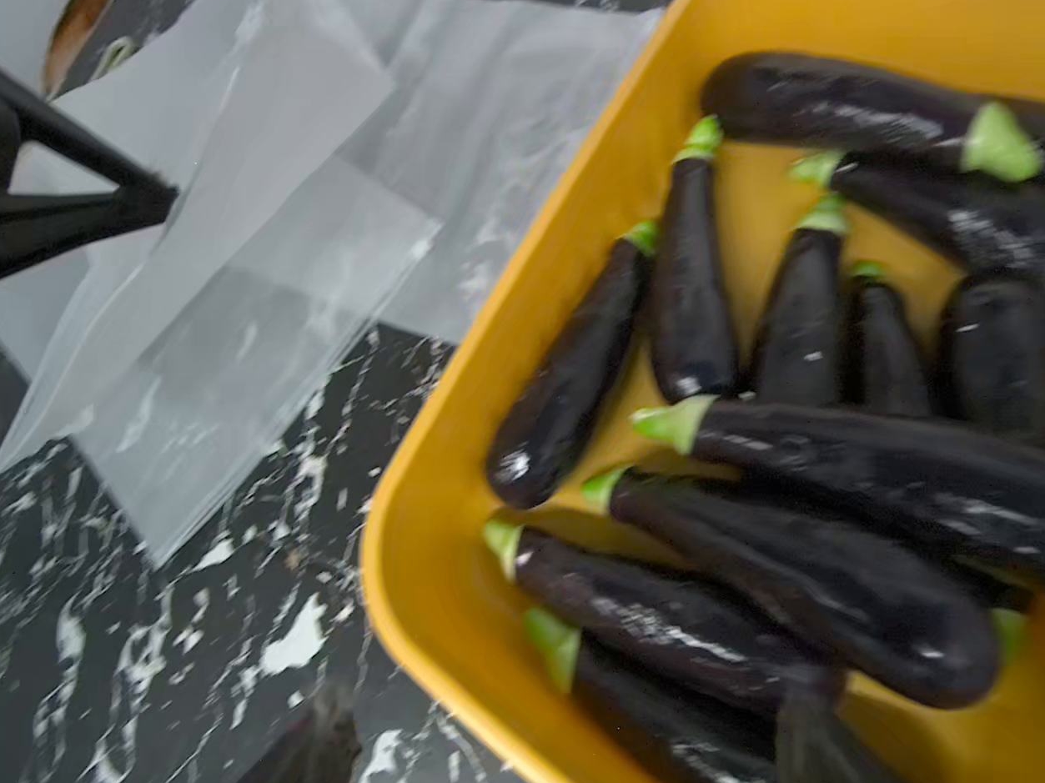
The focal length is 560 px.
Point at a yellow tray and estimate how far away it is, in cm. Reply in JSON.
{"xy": [1029, 770], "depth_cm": 17.9}
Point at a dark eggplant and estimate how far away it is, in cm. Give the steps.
Location: (873, 603)
Opposite edges: (770, 616), (829, 515)
Span in pixels = √((829 - 770)² + (616 - 515)²) = 117 px
Physical span ≈ 3.9 cm
Depth = focal length × physical span / span in pixels = 560 × 3.9 / 117 = 18.7 cm
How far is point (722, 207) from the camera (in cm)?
31.4
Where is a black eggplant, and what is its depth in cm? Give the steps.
Location: (551, 422)
Opposite edges: (503, 500), (651, 266)
Span in pixels = √((651 - 503)² + (500 - 266)²) = 277 px
Physical span ≈ 13.4 cm
Depth = focal length × physical span / span in pixels = 560 × 13.4 / 277 = 27.1 cm
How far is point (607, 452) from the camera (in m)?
0.28
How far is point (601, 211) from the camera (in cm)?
28.5
